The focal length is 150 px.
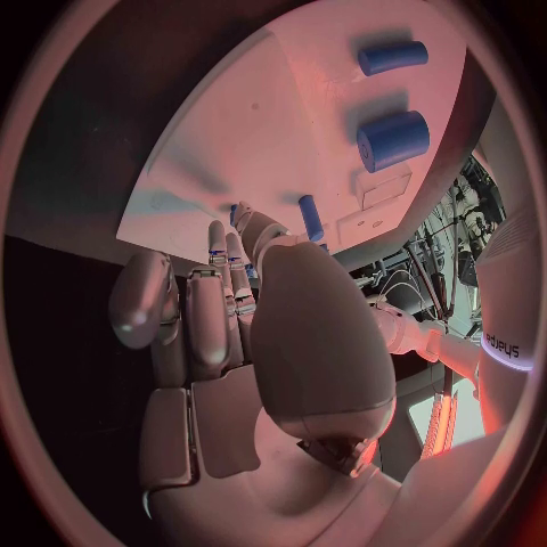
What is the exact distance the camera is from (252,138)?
0.314ft

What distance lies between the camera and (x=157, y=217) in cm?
14.2

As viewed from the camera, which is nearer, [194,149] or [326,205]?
[194,149]

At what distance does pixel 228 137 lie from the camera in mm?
89

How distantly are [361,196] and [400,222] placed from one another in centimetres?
26.6

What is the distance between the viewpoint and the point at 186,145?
0.084m

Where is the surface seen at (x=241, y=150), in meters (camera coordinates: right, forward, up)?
(-0.022, 0.102, 0.075)

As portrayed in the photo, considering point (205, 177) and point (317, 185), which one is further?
point (317, 185)

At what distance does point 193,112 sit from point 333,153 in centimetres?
11.8

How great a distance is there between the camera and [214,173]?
4.44 inches

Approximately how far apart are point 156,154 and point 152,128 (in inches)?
0.70

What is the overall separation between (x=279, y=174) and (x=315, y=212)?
45mm

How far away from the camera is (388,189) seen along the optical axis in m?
0.145

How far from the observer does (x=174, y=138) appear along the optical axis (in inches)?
2.99

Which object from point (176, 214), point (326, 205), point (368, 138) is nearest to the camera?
point (368, 138)

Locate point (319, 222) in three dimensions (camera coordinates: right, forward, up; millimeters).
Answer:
(49, 141, 39)

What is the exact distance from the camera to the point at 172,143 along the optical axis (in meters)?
0.078
